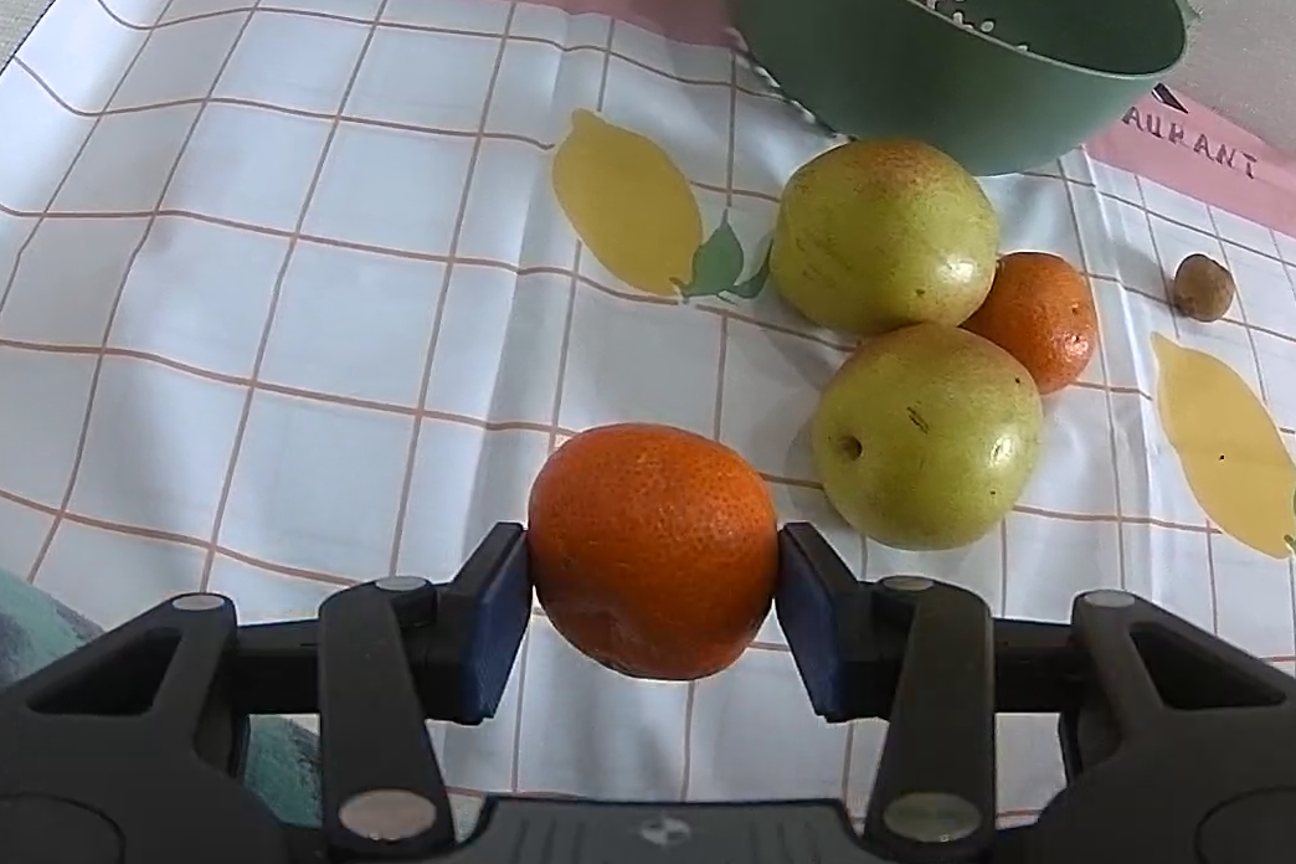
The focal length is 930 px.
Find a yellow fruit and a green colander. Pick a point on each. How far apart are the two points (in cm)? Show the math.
Yellow fruit: at (627, 200), depth ≈ 29.7 cm
Green colander: at (1089, 26), depth ≈ 37.2 cm
Difference across the image ≈ 22.3 cm
Depth difference = 37.2 − 29.7 = 7.5 cm
Straight-line distance = √(difference across the image² + depth difference²) = √(22.3² + 7.5²) = 23.5 cm
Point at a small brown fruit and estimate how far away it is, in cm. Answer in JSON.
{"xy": [1199, 289], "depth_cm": 33.3}
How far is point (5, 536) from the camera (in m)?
0.198
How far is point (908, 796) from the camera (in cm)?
6.2
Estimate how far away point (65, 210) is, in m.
0.260
